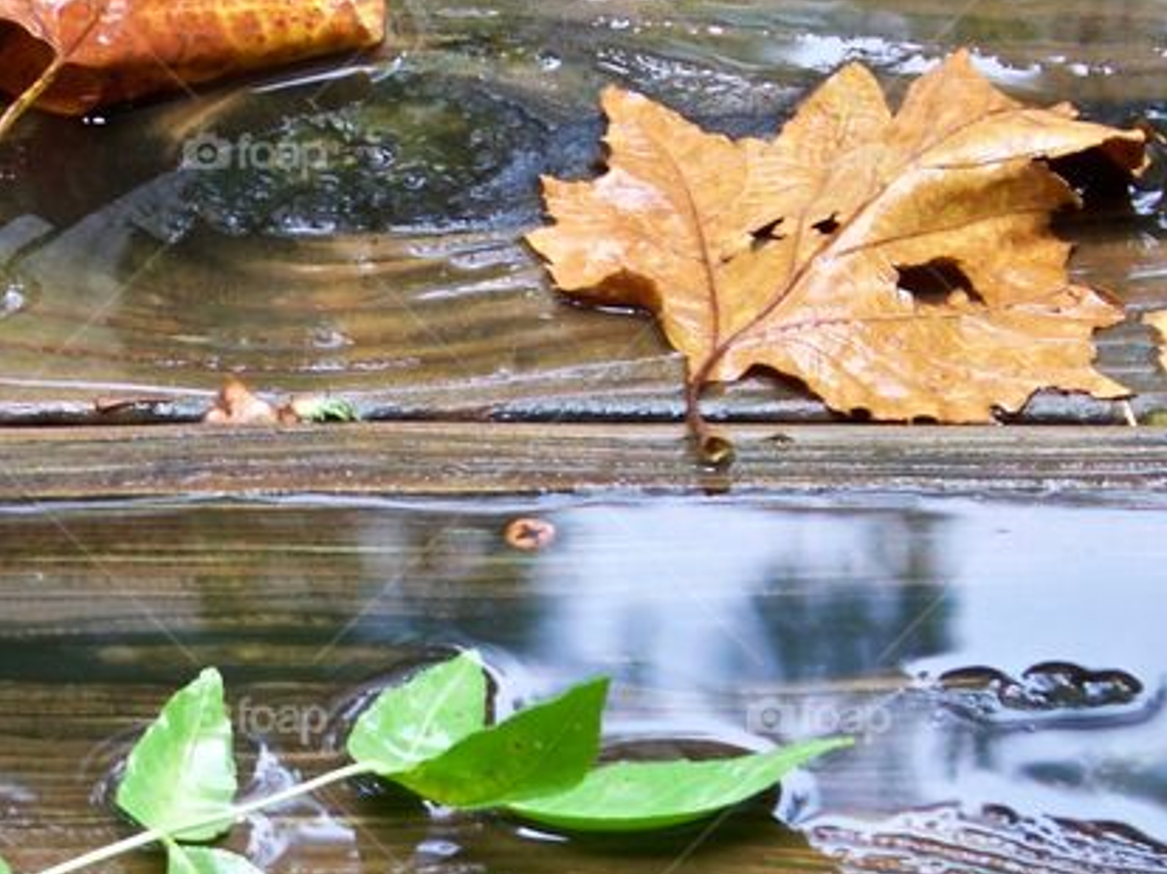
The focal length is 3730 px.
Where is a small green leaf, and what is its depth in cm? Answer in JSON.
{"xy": [666, 790], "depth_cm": 68.7}
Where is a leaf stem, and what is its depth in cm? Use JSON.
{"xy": [46, 869], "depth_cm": 69.3}
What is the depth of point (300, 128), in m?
0.806
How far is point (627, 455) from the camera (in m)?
0.751
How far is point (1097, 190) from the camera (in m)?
0.790
